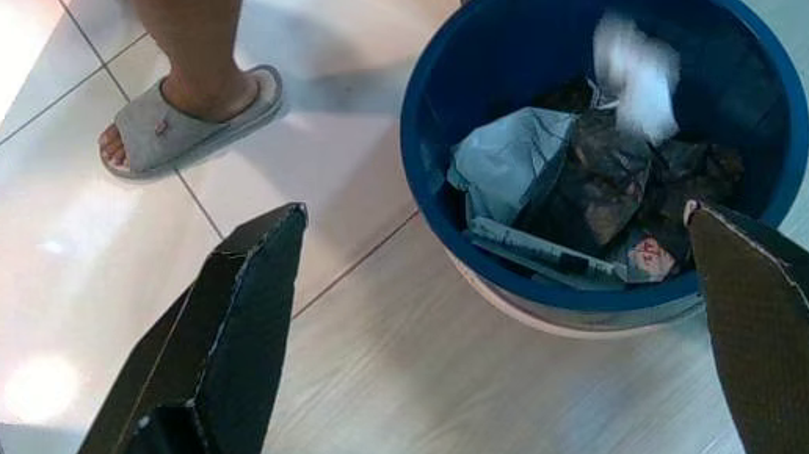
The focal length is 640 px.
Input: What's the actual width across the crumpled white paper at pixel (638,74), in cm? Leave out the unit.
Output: 7.8
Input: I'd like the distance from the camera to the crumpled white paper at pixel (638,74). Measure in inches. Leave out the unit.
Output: 22.7
